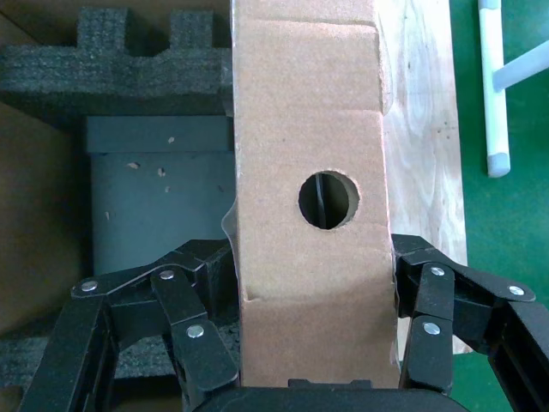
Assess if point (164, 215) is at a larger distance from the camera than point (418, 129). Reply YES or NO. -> NO
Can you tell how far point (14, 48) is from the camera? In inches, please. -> 13.1
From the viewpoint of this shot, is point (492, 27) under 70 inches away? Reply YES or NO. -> YES
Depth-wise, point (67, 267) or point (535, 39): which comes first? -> point (67, 267)
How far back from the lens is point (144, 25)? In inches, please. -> 14.4
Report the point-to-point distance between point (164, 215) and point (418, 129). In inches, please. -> 31.3
